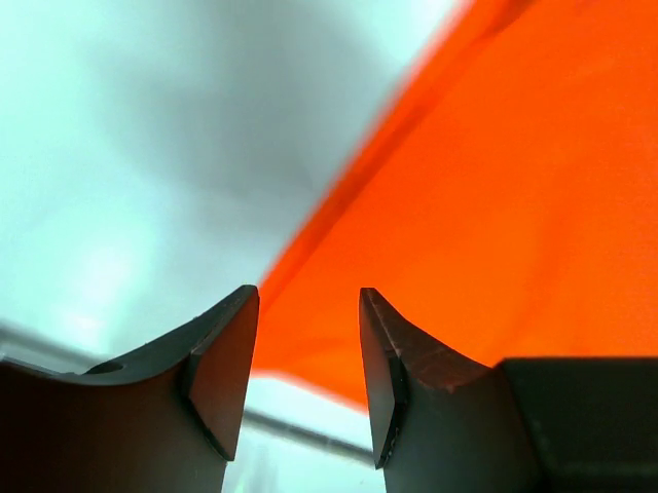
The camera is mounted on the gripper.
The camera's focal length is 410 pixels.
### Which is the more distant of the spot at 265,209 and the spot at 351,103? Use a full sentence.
Of the pair the spot at 265,209 and the spot at 351,103, the one farther out is the spot at 265,209.

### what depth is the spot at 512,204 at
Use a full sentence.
In camera coordinates, the spot at 512,204 has a depth of 7.0 inches.

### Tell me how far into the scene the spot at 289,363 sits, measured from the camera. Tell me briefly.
The depth of the spot at 289,363 is 11.6 inches.

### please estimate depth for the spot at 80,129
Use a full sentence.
The camera sees the spot at 80,129 at a depth of 6.3 inches.

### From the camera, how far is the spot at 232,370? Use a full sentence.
From where the picture was taken, the spot at 232,370 is about 4.5 inches away.

